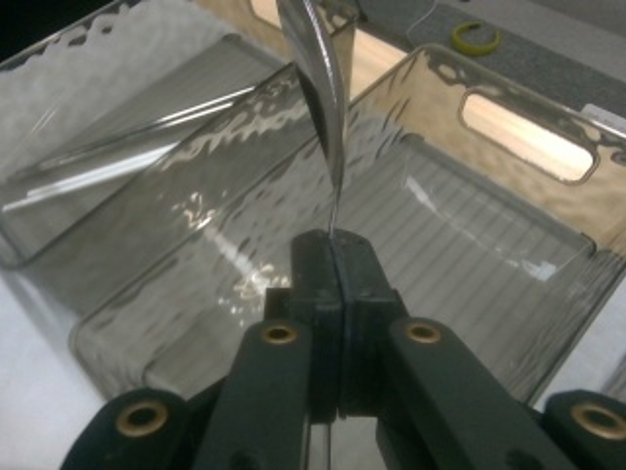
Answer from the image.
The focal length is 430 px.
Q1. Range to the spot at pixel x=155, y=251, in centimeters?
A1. Approximately 26.8 cm.

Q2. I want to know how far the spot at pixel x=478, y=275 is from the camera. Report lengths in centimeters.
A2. Roughly 26.7 cm from the viewpoint.

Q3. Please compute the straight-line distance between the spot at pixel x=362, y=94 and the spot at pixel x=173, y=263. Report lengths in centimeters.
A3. Somewhere around 14.3 cm.

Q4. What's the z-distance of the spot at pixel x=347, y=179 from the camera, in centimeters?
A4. Maybe 29.9 cm.

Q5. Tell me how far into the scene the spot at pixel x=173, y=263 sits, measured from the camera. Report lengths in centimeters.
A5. Maybe 20.2 cm.

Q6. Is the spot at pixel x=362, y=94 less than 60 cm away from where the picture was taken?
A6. Yep.

